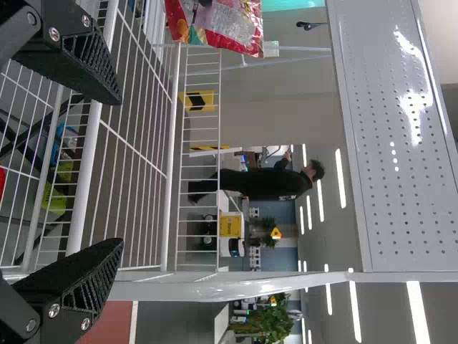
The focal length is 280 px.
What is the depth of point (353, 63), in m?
0.580
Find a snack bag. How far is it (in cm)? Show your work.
Pixel: (230, 24)
Opposite edges: (169, 28), (262, 28)
Apparent size = 262 - 169 = 93 px
True size ≈ 20.3 cm
Depth = focal length * true size / apparent size = 280 * 20.3 / 93 = 61.1 cm
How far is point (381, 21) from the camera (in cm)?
60.4
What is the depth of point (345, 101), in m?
0.555
